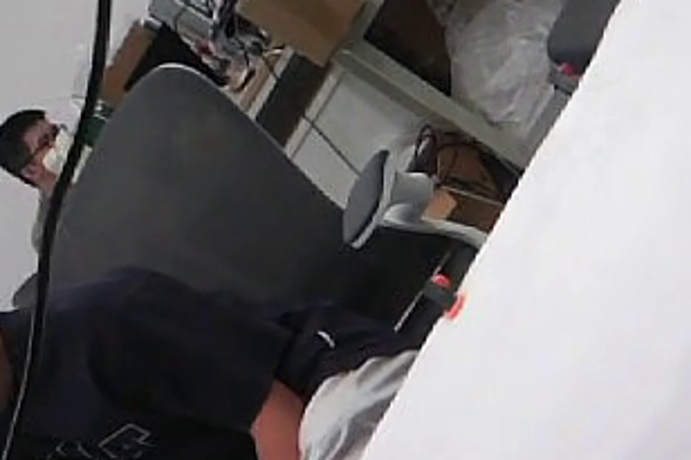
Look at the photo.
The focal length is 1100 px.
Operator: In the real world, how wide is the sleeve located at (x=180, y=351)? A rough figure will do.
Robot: 23 centimeters
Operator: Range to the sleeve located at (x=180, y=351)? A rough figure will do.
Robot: 136 centimeters
